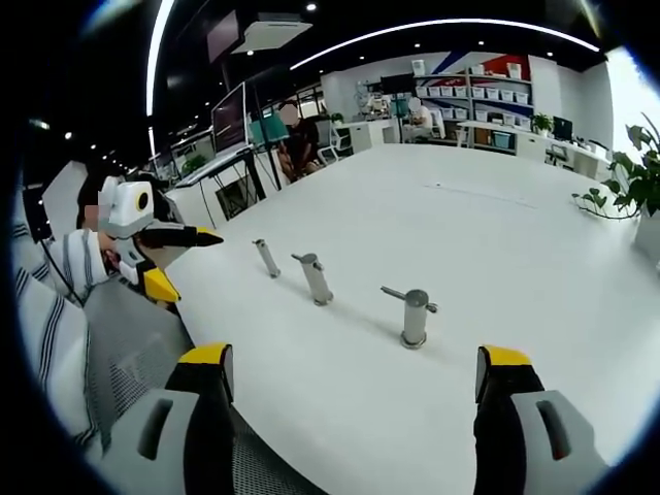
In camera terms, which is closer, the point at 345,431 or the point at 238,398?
the point at 345,431

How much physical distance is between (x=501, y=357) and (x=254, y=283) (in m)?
0.33

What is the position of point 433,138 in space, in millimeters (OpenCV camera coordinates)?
(1849, -2358, 3834)

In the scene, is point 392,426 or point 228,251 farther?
point 228,251

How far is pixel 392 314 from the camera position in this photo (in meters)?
0.23

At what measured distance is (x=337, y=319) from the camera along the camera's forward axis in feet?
0.79

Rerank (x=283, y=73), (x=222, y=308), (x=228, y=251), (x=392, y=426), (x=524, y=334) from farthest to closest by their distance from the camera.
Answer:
(x=283, y=73), (x=228, y=251), (x=222, y=308), (x=524, y=334), (x=392, y=426)

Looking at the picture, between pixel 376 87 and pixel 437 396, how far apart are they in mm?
6141

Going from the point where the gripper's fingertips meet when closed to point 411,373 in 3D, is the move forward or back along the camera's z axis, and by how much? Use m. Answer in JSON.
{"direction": "forward", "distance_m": 0.044}

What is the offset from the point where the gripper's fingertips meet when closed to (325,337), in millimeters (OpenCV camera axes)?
(-24, 30, 96)

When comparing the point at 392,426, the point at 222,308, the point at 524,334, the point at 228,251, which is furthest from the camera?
the point at 228,251

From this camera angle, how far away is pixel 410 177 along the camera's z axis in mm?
575

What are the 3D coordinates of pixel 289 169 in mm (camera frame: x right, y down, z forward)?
(-603, -909, 2232)

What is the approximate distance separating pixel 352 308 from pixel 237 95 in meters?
0.79

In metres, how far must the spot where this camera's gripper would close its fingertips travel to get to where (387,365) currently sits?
0.08

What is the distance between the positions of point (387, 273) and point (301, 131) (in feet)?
7.31

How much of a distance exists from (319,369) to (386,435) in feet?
0.30

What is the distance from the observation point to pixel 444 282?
0.25 meters

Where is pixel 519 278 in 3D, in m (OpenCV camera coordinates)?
(0.230, 0.035, 0.219)

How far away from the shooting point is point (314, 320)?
0.801 feet

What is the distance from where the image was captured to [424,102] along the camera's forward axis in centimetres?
412.1

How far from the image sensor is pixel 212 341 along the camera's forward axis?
23.5cm

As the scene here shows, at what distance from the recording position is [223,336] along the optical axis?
241 mm

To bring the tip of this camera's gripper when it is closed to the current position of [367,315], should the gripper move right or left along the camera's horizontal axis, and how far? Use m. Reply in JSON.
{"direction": "right", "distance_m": 0.022}

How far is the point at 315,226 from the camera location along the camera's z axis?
17.06 inches

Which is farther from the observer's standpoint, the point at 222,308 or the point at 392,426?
the point at 222,308

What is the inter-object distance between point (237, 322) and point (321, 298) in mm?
121
